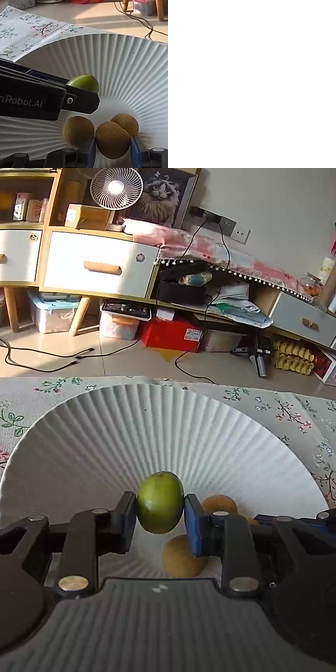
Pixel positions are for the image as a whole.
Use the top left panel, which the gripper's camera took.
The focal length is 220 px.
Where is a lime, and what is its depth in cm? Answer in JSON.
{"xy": [84, 82], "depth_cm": 17.9}
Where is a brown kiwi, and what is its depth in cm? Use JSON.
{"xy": [112, 139], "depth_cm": 14.0}
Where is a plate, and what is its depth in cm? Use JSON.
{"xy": [158, 83], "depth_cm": 21.4}
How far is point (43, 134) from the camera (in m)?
0.182
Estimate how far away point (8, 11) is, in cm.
41.8
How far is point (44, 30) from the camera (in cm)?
34.9
